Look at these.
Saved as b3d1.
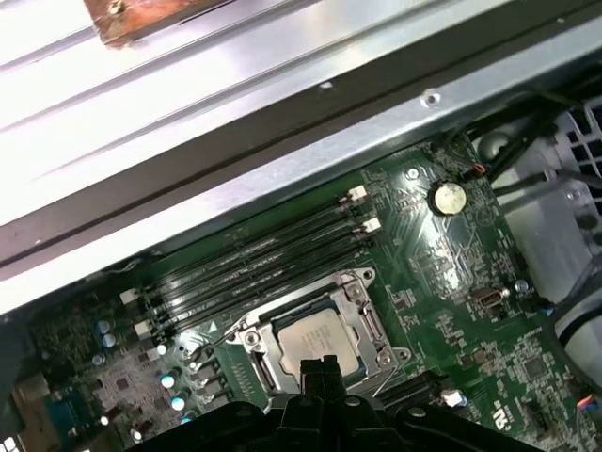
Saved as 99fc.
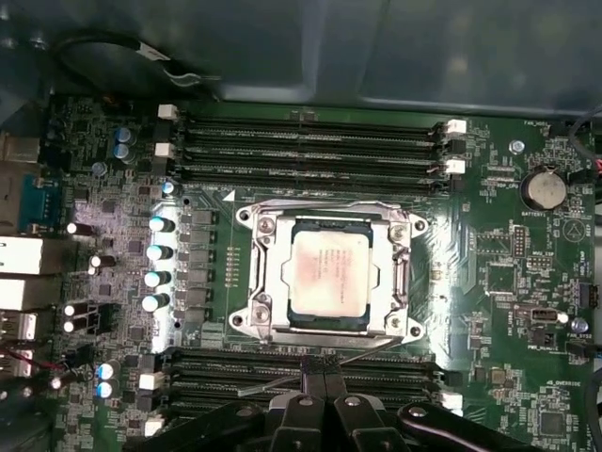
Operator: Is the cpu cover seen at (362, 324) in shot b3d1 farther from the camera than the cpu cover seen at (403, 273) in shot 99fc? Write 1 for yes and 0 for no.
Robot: 1
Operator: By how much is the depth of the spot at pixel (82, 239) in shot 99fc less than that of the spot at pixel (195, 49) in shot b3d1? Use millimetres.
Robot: 57 millimeters
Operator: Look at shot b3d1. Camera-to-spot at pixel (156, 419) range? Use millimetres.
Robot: roughly 232 millimeters
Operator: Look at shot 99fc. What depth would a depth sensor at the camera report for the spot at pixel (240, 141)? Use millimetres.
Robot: roughly 201 millimeters
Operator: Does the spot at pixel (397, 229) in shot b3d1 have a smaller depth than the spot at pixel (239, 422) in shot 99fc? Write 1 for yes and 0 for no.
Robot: 0
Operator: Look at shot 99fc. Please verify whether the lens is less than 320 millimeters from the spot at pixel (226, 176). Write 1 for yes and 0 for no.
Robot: 1
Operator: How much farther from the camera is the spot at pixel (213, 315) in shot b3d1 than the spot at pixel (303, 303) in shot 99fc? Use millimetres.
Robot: 42 millimeters
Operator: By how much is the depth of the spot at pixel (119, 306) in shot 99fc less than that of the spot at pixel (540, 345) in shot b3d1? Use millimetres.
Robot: 40 millimeters
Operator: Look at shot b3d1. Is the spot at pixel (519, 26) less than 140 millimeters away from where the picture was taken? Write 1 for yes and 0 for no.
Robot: 1
